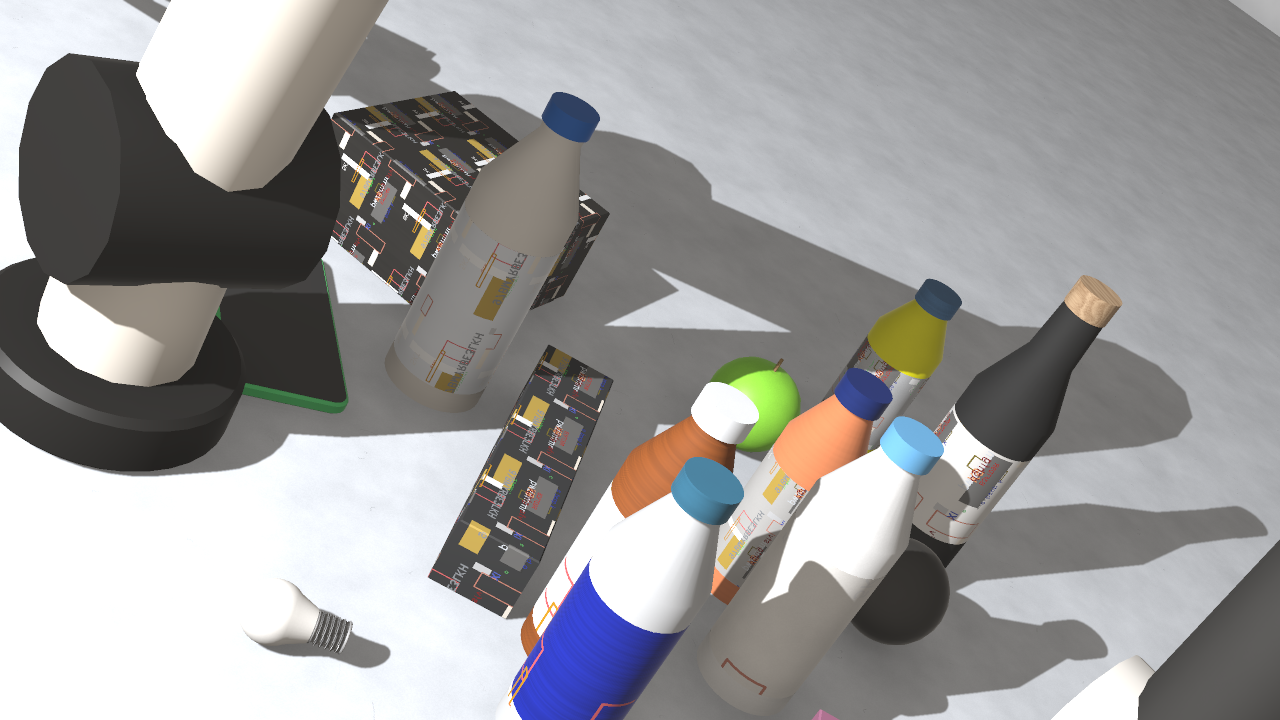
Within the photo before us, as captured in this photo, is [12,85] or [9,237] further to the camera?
[12,85]

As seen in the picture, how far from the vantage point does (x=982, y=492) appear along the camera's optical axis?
3.376ft

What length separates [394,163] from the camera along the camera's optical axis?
1.023 meters

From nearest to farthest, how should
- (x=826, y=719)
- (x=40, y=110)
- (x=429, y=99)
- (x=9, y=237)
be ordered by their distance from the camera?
1. (x=40, y=110)
2. (x=826, y=719)
3. (x=9, y=237)
4. (x=429, y=99)

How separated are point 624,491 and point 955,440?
320mm

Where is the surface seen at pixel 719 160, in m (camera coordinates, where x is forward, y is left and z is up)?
(1.495, -0.074, 0.185)

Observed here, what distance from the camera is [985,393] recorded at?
101.1 cm

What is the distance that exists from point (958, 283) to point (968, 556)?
0.462 m

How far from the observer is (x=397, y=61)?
1329 millimetres

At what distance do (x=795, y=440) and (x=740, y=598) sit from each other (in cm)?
9.6

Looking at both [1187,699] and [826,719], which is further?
[826,719]

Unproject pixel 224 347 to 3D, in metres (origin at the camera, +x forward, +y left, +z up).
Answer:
(0.857, 0.221, 0.007)

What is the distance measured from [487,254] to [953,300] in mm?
363

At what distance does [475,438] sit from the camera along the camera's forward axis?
0.963 metres

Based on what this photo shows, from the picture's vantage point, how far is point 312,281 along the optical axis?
997mm

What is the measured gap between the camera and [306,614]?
0.745m

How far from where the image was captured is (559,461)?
0.907 meters

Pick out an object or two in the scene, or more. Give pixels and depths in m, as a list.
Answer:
- bottle [796,472]: 0.907 m
